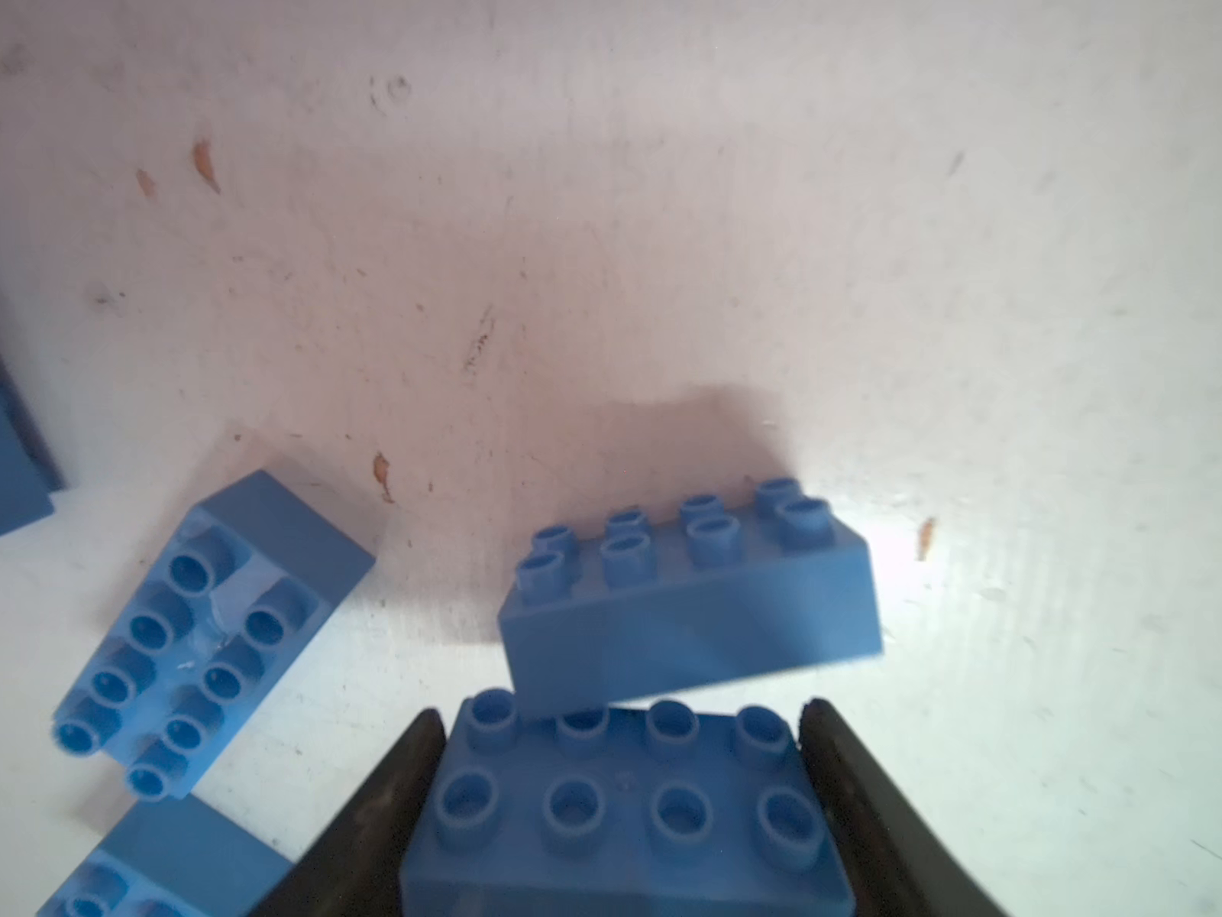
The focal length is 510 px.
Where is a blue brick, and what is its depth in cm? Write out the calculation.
Pixel: (247, 581)
Opposite edges: (106, 753), (306, 506)
Size in pixels = √((306 - 106)² + (753 - 506)²) = 318 px
True size ≈ 6.5 cm
Depth = focal length · true size / size in pixels = 510 · 6.5 / 318 = 10.4 cm
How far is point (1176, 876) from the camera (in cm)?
14.3
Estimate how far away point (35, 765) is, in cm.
13.7
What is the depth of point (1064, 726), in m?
0.13
